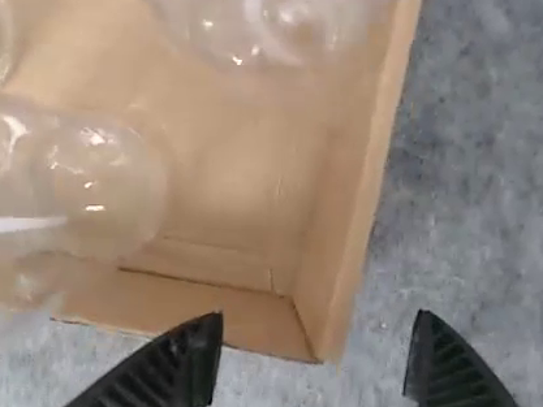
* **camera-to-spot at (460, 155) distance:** 163 mm
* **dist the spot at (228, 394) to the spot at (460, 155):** 96 mm
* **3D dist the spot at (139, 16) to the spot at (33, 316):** 93 mm
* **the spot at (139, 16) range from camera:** 174 mm
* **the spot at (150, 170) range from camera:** 176 mm
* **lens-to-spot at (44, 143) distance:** 175 mm
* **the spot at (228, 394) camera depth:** 171 mm
